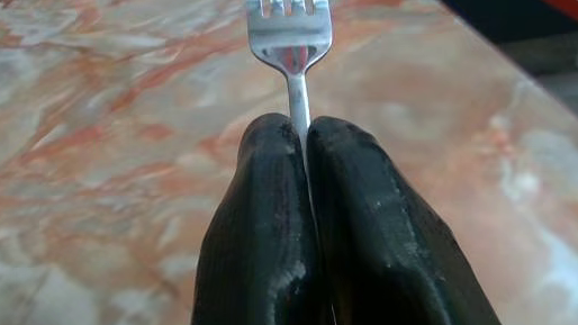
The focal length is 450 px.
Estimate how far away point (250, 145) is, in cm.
8.3
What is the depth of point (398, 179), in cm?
7.1
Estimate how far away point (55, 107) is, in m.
0.32
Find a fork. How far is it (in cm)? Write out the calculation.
Pixel: (291, 41)
Edge pixels: (247, 30), (331, 21)
Span in pixels = √((331 - 247)² + (30 - 21)²) = 84 px
Actual span ≈ 2.3 cm
Depth = focal length · actual span / span in pixels = 450 · 2.3 / 84 = 12.3 cm
